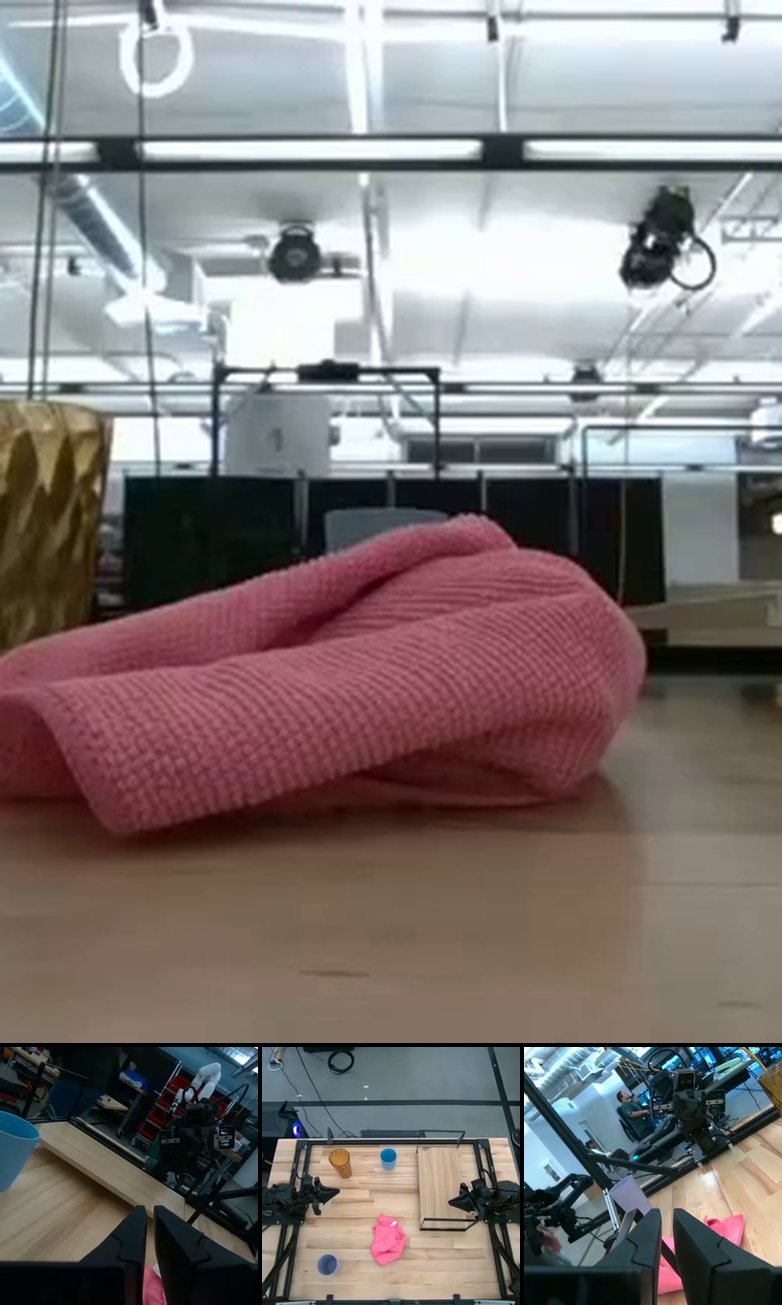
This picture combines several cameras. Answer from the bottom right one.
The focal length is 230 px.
Q: From this vantage point, how far off is the spot at pixel (x=717, y=1136)? No need to be exact.
A: 76 cm
Q: From this vantage point, how far off is the spot at pixel (x=624, y=1138)? No need to be exact.
A: 490 cm
Q: From this vantage point, how far off is the spot at pixel (x=695, y=1266)? No need to be exact.
A: 8 cm
Q: From this vantage point, how far off is the spot at pixel (x=748, y=1174)? No need to be exact.
A: 52 cm
Q: From this vantage point, how far off is the spot at pixel (x=617, y=1097)? No need to be exact.
A: 478 cm
Q: From this vantage point, how far off is the spot at pixel (x=743, y=1169)? No need to be exact.
A: 55 cm
Q: The spot at pixel (x=654, y=1149) is less than 200 cm from camera, true?
A: yes
